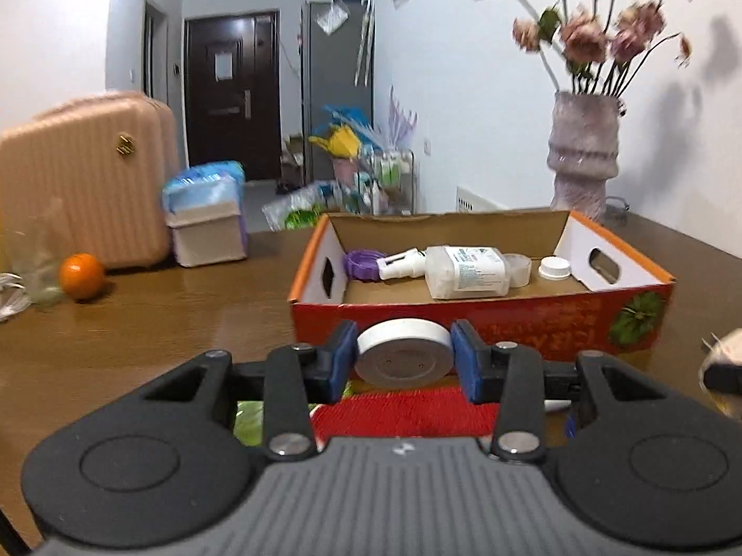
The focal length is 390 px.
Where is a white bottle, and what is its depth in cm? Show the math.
Location: (462, 271)
Edge pixels: (424, 273), (508, 273)
Apparent size = 508 - 424 = 84 px
Actual size ≈ 8.9 cm
Depth = focal length · actual size / apparent size = 390 · 8.9 / 84 = 41.3 cm
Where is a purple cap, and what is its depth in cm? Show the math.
Location: (362, 263)
Edge pixels: (343, 260), (378, 268)
Apparent size = √((378 - 343)² + (268 - 260)²) = 36 px
Actual size ≈ 4.3 cm
Depth = focal length · actual size / apparent size = 390 · 4.3 / 36 = 46.6 cm
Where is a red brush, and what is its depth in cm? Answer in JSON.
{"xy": [407, 413], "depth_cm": 22.3}
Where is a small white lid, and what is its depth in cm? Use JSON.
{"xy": [553, 269], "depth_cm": 45.4}
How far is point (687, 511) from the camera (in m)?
0.034
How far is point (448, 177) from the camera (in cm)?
177.6
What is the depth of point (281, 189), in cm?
407.7
